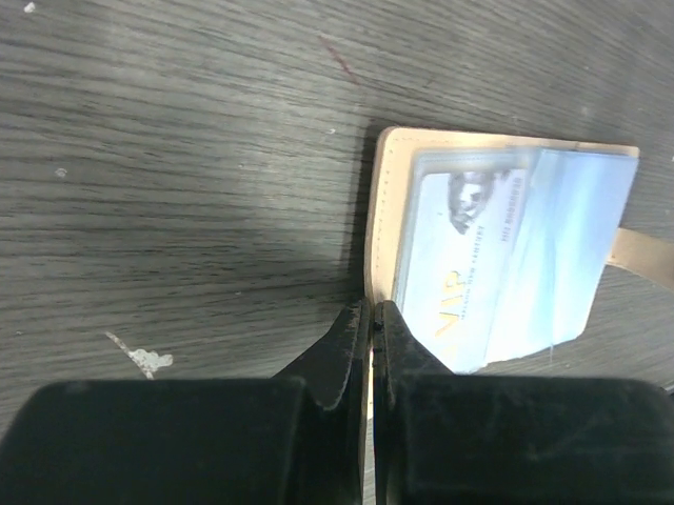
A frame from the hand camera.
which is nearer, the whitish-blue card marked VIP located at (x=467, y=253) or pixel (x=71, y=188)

pixel (x=71, y=188)

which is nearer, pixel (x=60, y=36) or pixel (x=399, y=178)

pixel (x=60, y=36)

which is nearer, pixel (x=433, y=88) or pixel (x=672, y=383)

pixel (x=433, y=88)

